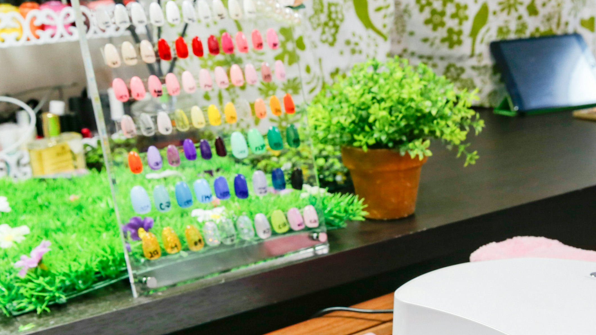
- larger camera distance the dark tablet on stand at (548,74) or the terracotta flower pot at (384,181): The dark tablet on stand
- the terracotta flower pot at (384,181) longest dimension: 0.083 m
